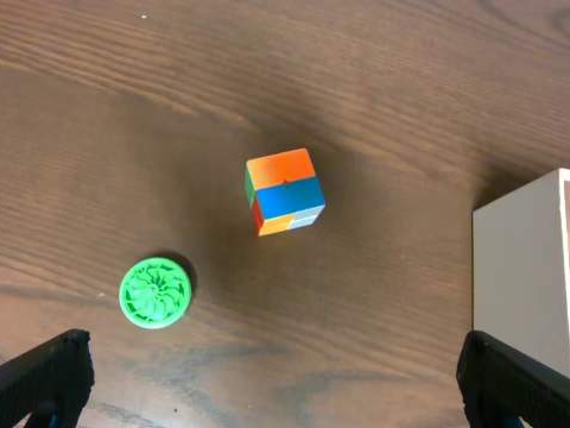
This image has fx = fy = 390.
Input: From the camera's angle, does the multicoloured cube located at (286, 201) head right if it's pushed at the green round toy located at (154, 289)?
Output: no
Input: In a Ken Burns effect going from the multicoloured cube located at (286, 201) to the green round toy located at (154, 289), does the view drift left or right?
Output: left
